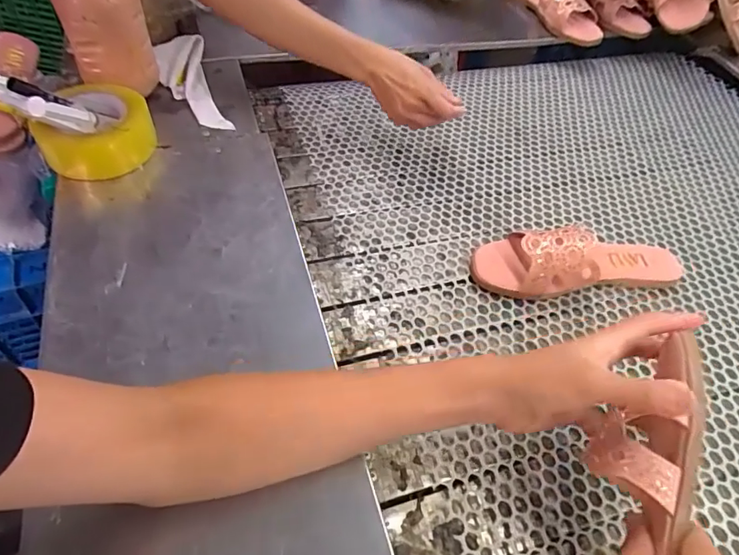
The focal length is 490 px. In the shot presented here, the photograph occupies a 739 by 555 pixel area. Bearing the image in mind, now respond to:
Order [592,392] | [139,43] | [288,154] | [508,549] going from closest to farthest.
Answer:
1. [592,392]
2. [508,549]
3. [139,43]
4. [288,154]

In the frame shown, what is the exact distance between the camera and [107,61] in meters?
0.596

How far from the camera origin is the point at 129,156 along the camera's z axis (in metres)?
0.569

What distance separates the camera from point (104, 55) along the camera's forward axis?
23.05 inches

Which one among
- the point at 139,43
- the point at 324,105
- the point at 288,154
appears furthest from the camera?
the point at 324,105

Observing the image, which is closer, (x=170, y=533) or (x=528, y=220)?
(x=170, y=533)

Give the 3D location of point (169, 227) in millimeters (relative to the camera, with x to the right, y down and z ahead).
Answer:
(-214, -54, 523)

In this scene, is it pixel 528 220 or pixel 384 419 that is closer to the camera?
pixel 384 419

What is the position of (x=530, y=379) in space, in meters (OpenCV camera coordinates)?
(0.117, 0.074, 0.353)

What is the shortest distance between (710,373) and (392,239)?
1.194 ft

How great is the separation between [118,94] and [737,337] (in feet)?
2.498

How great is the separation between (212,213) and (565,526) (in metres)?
0.454

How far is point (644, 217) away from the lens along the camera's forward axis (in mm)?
661

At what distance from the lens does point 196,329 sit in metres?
0.449

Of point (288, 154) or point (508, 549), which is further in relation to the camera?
point (288, 154)

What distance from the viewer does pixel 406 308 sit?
0.522 metres

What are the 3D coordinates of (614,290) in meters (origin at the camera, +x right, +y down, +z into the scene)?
(0.283, 0.015, 0.564)

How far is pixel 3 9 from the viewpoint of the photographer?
4.175 ft

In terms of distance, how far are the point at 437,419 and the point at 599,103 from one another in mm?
709

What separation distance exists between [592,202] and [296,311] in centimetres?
44.9

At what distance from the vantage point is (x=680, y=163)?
747 mm

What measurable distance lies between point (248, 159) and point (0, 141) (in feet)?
1.114

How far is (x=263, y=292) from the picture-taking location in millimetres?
476
